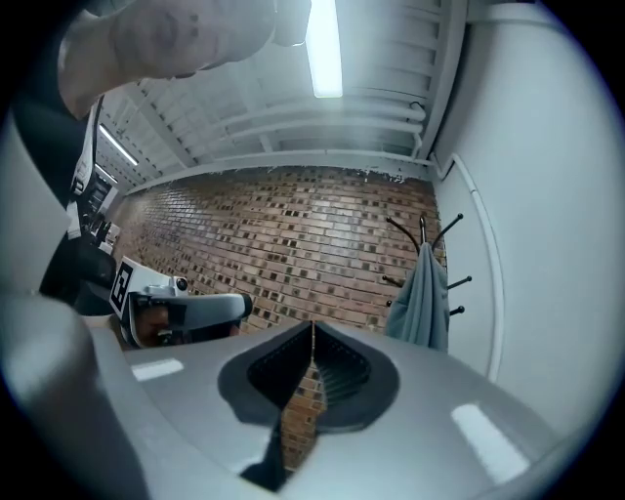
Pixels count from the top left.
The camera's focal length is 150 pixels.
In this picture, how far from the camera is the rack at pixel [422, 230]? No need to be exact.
Approx. 52 centimeters
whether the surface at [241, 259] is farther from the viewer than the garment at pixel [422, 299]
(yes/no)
Yes
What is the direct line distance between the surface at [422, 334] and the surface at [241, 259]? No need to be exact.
Approx. 104 centimeters
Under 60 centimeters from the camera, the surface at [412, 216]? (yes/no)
No
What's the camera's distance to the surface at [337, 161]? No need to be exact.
Approx. 122 centimeters
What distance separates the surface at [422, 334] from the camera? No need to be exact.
Approx. 23 centimeters
